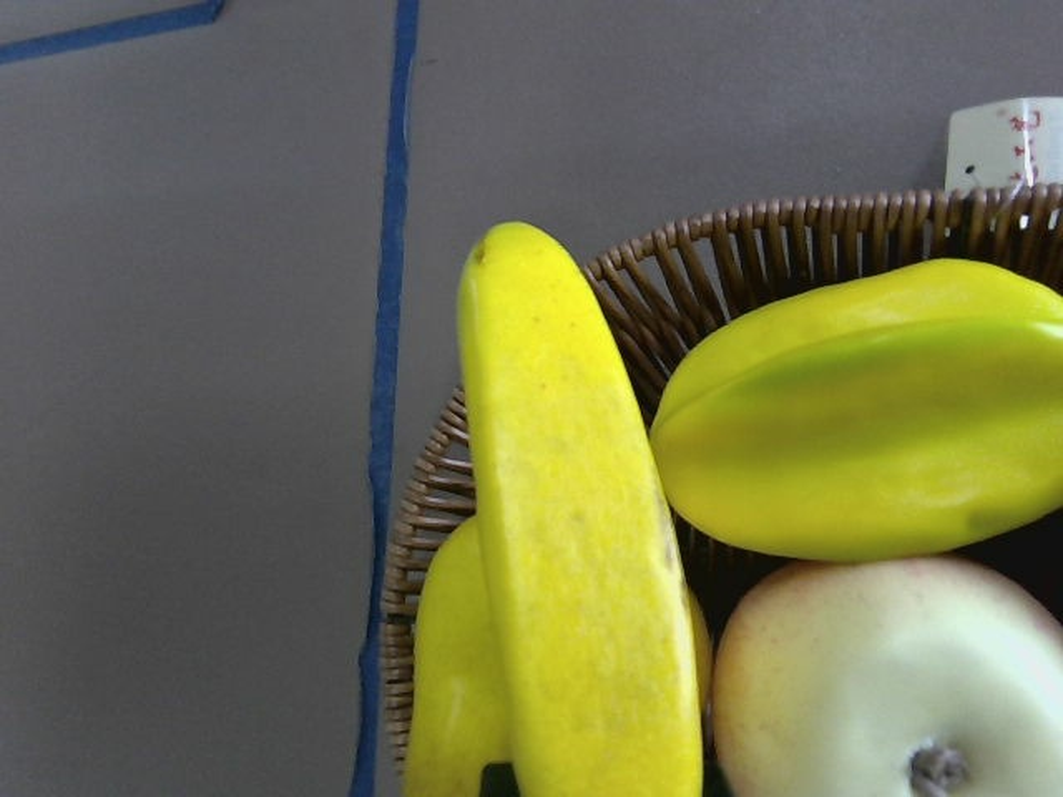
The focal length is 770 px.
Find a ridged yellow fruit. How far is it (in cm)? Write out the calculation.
Position in the image: (577, 535)
Edge pixels: (480, 527), (664, 499)
Size in pixels = √((664 - 480)² + (527 - 499)²) = 186 px
True size ≈ 3.0 cm
Depth = focal length · true size / size in pixels = 770 · 3.0 / 186 = 12.4 cm
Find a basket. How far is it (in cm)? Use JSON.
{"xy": [670, 286], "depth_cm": 21.6}
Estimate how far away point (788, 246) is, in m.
0.205
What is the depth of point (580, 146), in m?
0.267
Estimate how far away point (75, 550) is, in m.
0.319
